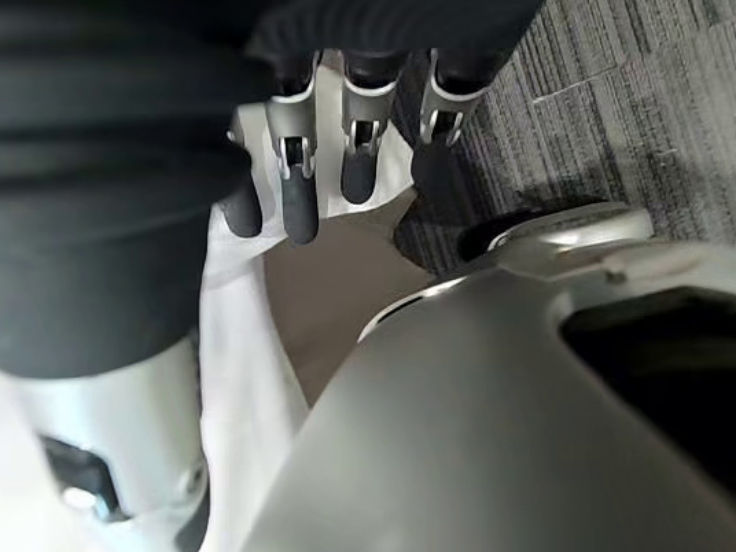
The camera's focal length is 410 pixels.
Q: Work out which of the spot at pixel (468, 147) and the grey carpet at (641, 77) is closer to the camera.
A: the grey carpet at (641, 77)
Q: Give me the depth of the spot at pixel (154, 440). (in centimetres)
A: approximately 6.8 cm
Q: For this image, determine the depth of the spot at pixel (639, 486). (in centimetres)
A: approximately 11.0 cm
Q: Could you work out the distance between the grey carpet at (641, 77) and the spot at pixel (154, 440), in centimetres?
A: approximately 71.6 cm
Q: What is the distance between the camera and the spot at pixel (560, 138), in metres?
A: approximately 0.652 m
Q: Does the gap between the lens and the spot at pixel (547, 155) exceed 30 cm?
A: yes
